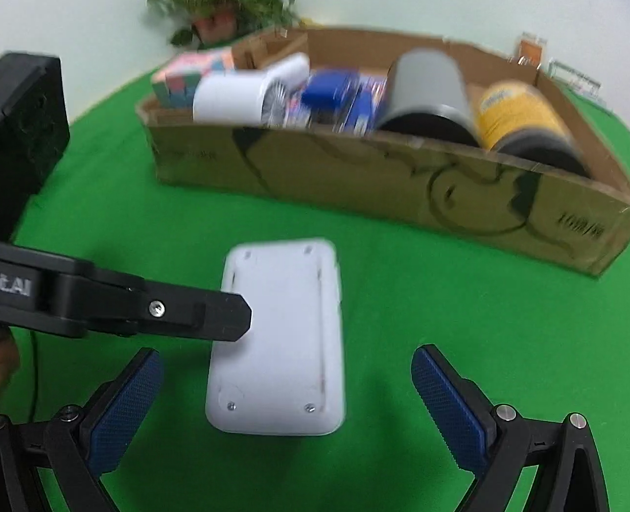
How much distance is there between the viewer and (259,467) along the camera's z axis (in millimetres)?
117

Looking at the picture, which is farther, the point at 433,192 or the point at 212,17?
the point at 212,17

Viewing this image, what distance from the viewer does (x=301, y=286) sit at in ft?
0.507

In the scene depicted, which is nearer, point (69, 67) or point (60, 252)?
point (60, 252)

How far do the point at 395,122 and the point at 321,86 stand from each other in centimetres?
5.1

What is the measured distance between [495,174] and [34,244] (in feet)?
1.382

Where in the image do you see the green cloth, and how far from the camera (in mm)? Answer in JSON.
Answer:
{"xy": [432, 312], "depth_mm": 163}

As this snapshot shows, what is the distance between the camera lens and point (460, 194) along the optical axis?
0.537 feet

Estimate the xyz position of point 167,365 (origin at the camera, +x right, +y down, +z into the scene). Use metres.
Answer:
(-0.084, 0.064, 0.150)

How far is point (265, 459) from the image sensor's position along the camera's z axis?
0.120 m

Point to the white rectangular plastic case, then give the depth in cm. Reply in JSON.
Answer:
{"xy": [281, 341], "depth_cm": 13.8}

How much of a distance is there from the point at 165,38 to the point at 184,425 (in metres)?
1.038

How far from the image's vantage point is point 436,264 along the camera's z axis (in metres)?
0.183

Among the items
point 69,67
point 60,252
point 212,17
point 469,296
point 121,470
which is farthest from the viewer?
point 212,17

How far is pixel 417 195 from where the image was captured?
178 millimetres

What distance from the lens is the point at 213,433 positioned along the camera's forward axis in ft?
0.418

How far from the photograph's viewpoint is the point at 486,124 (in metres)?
0.182

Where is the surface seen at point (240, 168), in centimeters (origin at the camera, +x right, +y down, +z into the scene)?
(-5.4, -6.5, 21.3)

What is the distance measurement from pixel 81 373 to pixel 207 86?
0.222m
